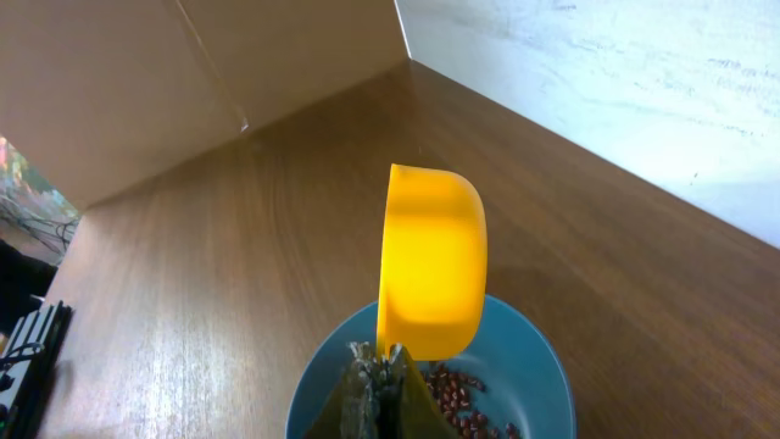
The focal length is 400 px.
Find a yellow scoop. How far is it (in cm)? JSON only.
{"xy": [434, 242], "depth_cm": 10.9}
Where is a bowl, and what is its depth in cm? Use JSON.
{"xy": [507, 357], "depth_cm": 27.1}
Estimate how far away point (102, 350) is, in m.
0.499
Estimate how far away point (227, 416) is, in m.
0.377
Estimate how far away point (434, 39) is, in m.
0.795
